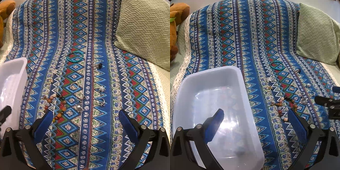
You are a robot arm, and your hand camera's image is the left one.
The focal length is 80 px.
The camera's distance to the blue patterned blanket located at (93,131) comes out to 170 millimeters.
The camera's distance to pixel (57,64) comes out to 275 millimeters.
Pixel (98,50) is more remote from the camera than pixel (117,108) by 102 millimeters.
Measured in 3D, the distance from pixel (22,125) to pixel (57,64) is 252 millimeters.
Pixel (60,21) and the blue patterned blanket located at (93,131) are 424 millimeters apart.
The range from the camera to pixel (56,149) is 146 millimeters.
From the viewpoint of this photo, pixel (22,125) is 176 millimeters away.
